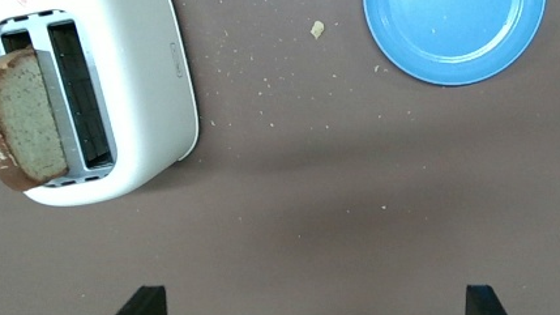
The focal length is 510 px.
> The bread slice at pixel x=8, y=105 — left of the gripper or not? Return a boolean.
True
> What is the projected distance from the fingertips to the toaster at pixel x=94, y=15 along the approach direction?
Close to 26.9 cm.
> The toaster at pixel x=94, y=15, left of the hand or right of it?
Left for the toaster at pixel x=94, y=15.
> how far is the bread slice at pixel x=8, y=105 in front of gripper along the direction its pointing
22.2 cm or so.
